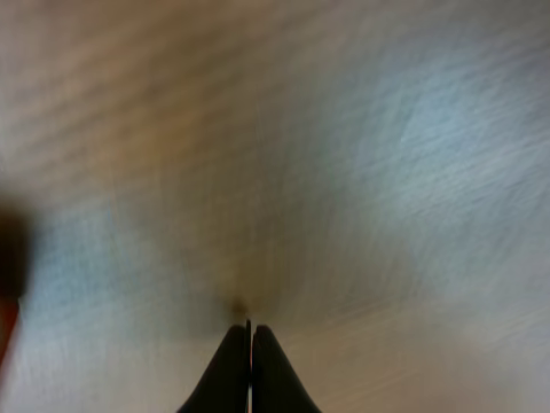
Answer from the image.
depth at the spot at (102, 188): 66mm
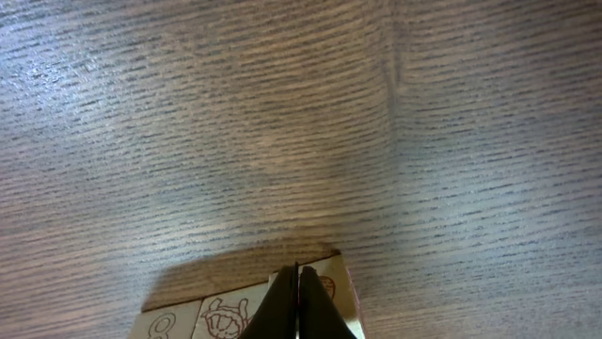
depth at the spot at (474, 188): 107mm
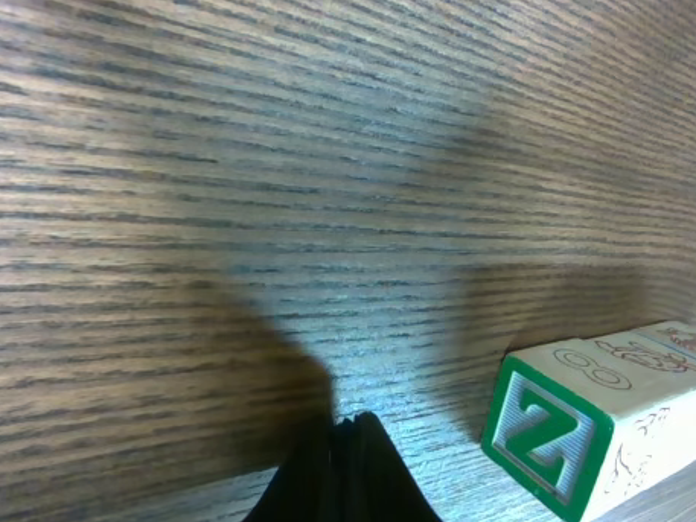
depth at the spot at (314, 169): 79mm
